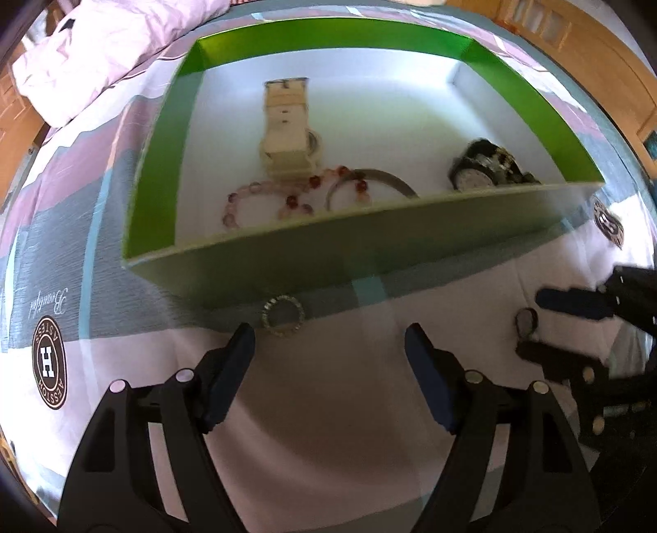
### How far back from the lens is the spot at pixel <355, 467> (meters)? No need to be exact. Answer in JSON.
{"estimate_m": 0.10}

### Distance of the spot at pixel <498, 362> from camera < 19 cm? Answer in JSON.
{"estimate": true}

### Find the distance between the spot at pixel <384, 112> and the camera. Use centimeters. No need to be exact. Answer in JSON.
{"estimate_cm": 18}

